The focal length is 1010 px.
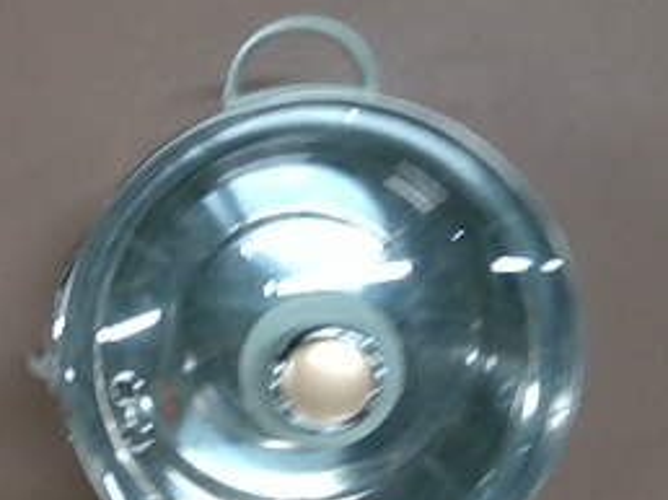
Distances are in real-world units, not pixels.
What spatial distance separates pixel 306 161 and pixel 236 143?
2.06 inches

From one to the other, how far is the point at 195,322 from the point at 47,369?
0.09 meters

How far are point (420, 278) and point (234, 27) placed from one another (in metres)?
0.18

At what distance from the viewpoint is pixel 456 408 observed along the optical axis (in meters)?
0.54

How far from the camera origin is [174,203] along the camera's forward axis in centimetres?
51.2

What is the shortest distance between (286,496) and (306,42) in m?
0.26

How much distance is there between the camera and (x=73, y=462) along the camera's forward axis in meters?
0.58

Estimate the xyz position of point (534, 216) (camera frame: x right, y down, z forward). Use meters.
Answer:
(0.094, -0.015, 0.500)

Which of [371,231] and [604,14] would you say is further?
[604,14]

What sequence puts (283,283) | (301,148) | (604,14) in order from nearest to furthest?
(301,148) → (283,283) → (604,14)

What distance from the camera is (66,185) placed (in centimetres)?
57.7

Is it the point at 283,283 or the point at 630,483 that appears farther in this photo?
the point at 630,483

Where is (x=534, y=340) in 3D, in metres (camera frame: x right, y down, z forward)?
(0.098, 0.046, 0.513)

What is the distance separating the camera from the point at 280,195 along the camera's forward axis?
55.1cm

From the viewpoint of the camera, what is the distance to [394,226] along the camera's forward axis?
0.56 meters

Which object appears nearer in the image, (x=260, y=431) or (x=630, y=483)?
(x=260, y=431)

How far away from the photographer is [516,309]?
20.55 inches

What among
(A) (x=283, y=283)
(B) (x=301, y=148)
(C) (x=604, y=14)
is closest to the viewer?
(B) (x=301, y=148)

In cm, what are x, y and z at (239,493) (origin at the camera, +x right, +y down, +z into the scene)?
(-5.1, 13.0, 52.5)

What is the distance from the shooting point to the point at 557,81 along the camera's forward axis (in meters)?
0.60

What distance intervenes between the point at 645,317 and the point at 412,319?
14.9cm

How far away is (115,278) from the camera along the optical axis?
1.652ft

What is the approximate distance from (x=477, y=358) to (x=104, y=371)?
0.644 ft
